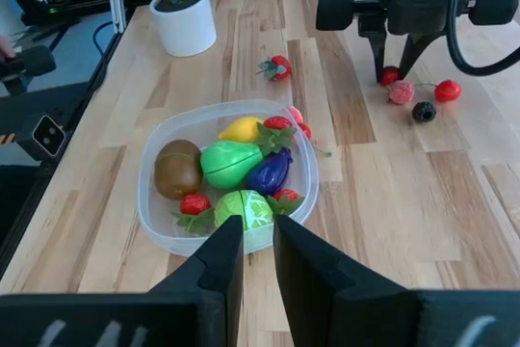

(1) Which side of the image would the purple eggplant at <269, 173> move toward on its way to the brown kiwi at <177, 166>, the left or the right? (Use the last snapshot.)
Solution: Left.
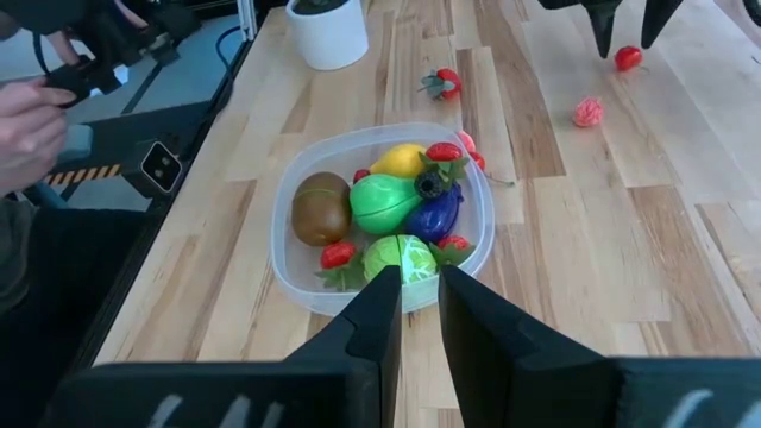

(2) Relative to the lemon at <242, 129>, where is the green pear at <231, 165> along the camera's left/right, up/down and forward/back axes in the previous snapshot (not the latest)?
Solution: Left 0.010m, down 0.036m, back 0.021m.
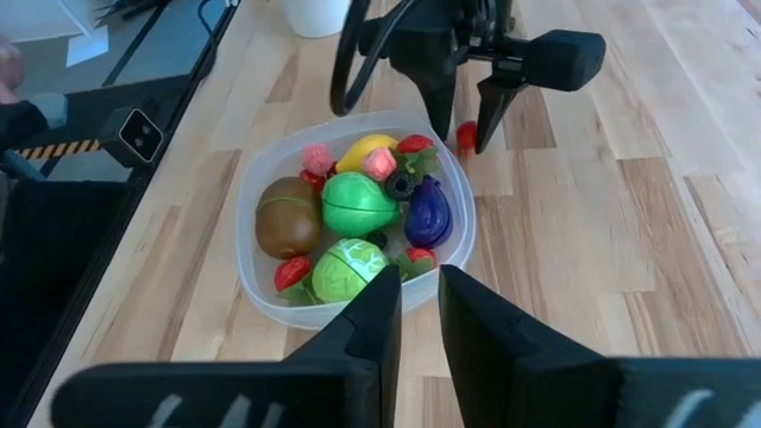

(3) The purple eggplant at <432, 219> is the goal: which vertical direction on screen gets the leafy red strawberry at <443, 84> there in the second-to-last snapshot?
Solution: Down.
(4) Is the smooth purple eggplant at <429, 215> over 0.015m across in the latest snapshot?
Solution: Yes.
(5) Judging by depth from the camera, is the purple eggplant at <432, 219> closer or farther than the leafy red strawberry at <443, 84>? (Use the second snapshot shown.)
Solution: Closer.
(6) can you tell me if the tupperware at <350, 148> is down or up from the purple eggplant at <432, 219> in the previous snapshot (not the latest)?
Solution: Up.
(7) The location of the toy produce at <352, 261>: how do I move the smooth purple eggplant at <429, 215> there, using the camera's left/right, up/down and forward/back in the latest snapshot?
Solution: Left 0.054m, down 0.030m, back 0.028m.
